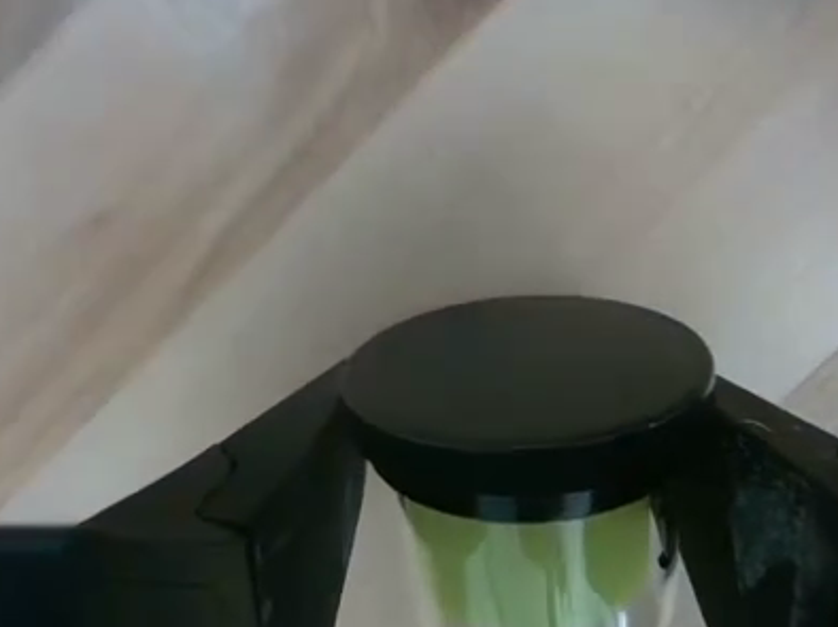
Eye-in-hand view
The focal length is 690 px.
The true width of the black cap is 4 centimetres.
